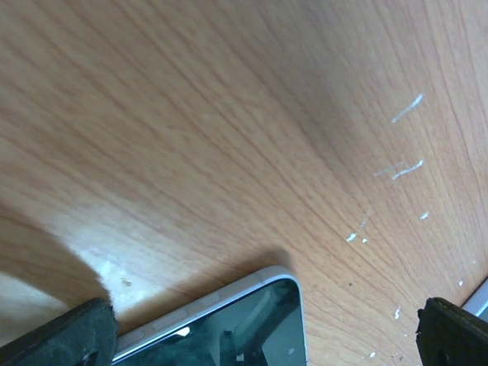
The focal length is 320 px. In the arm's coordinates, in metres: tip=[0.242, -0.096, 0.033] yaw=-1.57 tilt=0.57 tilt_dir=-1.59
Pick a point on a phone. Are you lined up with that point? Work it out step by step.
Phone: pixel (235, 343)
Spot straight below the gripper: (226, 271)
Gap right in the picture ≈ -0.002 m
Gap up in the picture ≈ -0.027 m
Picture right, in the arm's axes = (cos(yaw), sin(yaw)) = (cos(-1.57), sin(-1.57)) = (0.001, -1.000)
Picture up, in the arm's axes = (-sin(yaw), cos(yaw)) = (1.000, 0.001)
Move = gap right × picture right + gap up × picture up = -0.002 × (0.001, -1.000) + (-0.027) × (1.000, 0.001) = (-0.027, 0.002) m
Target = tip + move = (0.242, -0.096) + (-0.027, 0.002) = (0.215, -0.094) m
Distance to move = √((-0.027)² + 0.002²) = 0.027 m
Lined up (within 0.02 m)? 0.027 ≥ 0.02, so no
